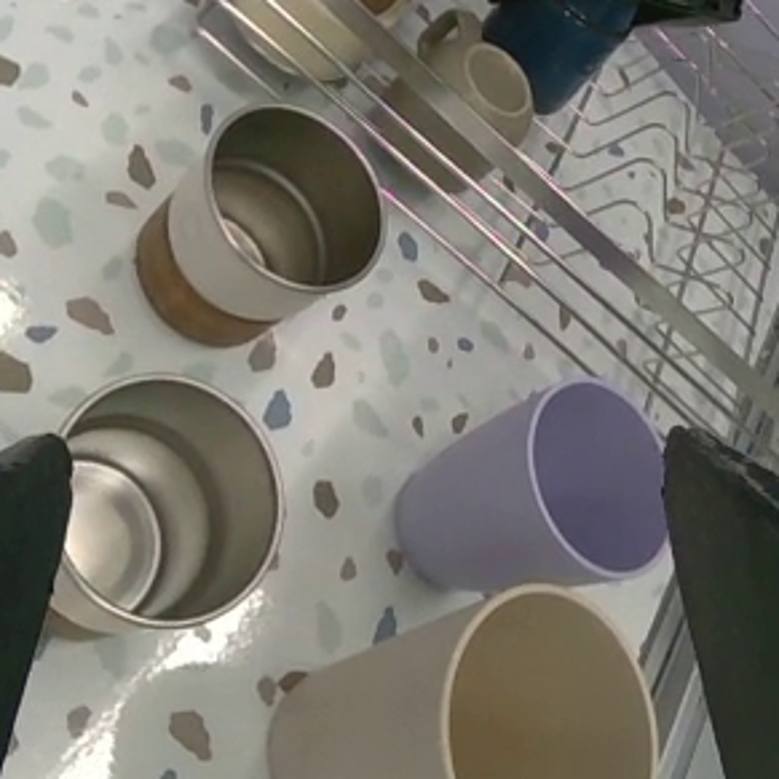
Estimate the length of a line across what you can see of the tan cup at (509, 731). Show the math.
Actual size ≈ 12.6 cm
Edges: (312, 676), (655, 772)
Size in the image = sqrt((655 - 312)^2 + (772 - 676)^2) = 356 px
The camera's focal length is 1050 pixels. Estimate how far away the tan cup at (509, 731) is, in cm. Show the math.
Distance from the camera = focal length * actual size / size in the image = 1050 * 12.6 / 356 = 37.2 cm
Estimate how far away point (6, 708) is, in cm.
12.2
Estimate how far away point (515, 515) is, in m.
0.384
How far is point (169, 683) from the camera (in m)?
0.377
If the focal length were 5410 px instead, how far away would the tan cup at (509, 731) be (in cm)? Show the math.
Distance from the camera = focal length * actual size / size in the image = 5410 * 12.6 / 356 = 191.5 cm
